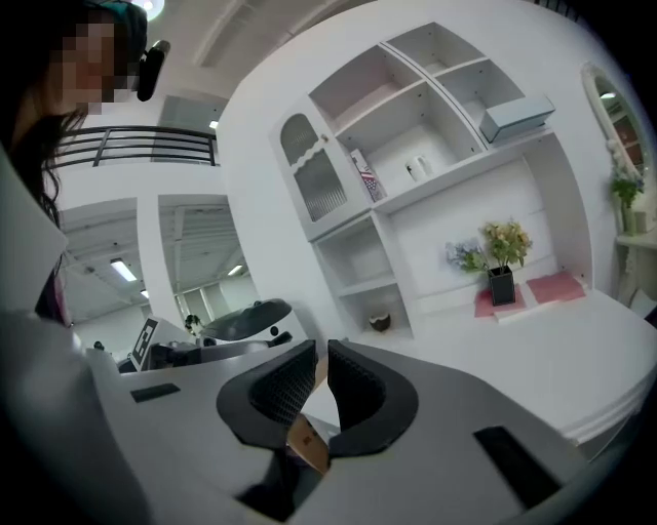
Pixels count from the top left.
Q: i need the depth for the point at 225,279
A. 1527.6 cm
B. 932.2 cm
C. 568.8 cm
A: C.
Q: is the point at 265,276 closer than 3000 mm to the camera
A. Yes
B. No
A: A.
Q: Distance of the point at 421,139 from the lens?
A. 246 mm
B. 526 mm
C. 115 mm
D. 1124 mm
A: B.
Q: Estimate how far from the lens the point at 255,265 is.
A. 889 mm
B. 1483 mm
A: B.
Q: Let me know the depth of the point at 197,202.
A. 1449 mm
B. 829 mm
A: A.
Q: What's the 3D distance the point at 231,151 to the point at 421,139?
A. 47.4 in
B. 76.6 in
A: B.
